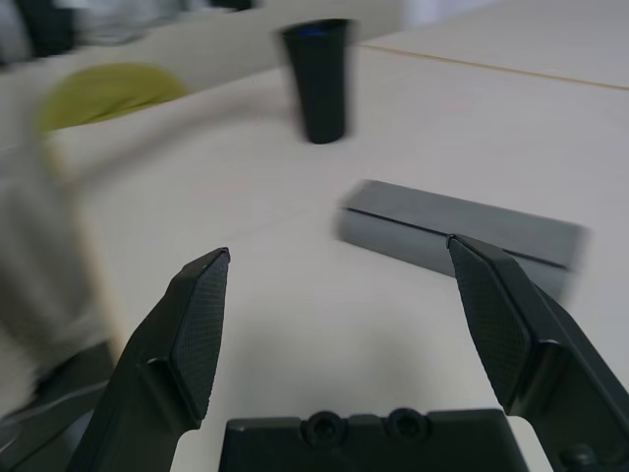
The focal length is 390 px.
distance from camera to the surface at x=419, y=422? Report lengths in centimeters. Around 6.1 cm.
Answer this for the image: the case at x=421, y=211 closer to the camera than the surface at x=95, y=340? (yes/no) yes
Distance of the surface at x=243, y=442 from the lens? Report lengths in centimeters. 6.0 cm, roughly.
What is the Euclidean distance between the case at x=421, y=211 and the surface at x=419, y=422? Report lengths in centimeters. Roughly 20.2 cm.
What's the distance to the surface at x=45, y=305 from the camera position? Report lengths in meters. Close to 1.083 m.
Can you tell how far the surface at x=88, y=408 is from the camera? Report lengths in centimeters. Looks like 104.9 cm.
